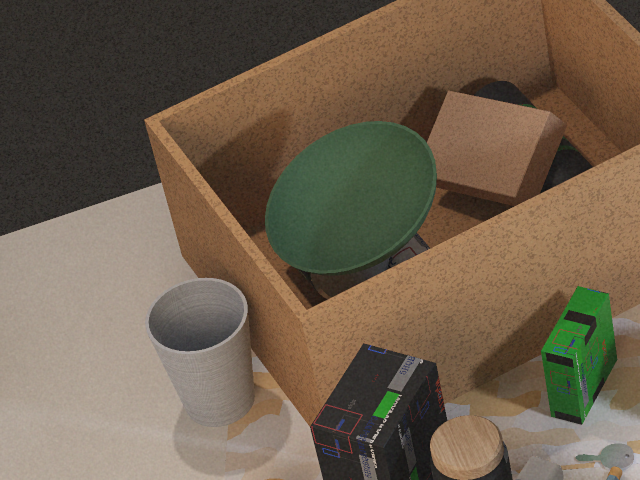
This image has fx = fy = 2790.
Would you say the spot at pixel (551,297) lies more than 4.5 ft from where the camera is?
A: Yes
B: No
A

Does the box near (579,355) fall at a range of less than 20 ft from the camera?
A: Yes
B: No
A

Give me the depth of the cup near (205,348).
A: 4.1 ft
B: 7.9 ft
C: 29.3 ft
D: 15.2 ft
B

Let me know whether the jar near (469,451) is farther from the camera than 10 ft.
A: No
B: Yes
A

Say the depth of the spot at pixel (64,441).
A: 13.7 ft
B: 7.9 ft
B

